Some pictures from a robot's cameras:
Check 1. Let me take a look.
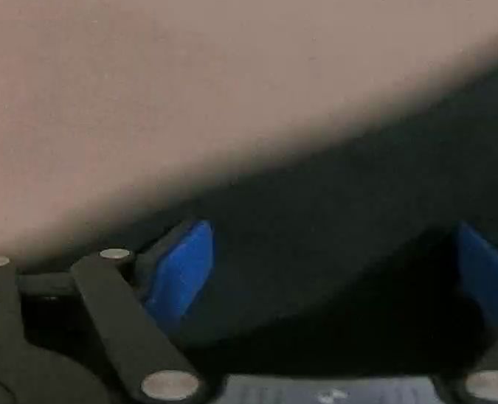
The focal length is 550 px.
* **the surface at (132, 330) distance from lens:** 3.2 inches
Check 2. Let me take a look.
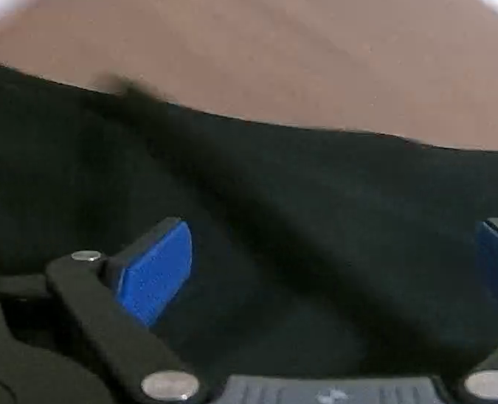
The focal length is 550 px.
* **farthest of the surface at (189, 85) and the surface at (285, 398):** the surface at (189, 85)
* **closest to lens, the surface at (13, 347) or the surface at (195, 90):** the surface at (13, 347)
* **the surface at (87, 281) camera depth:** 3.8 inches
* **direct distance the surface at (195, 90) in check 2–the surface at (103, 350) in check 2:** 15.2 inches
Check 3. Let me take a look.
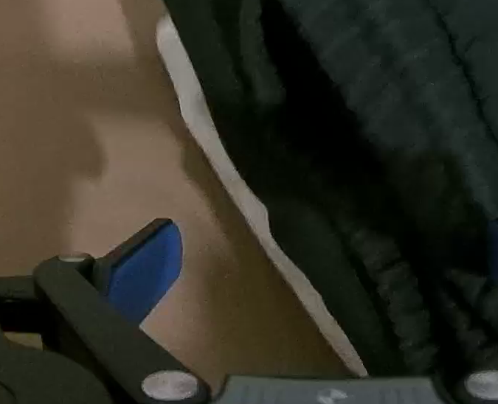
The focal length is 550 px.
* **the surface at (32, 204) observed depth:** 8.1 inches
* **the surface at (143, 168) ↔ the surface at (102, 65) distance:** 2.3 inches
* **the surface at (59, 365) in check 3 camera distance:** 2.8 inches
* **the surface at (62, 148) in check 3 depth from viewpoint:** 8.8 inches
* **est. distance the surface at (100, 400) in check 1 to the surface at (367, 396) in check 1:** 1.3 inches
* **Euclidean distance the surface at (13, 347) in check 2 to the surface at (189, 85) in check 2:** 15.4 inches
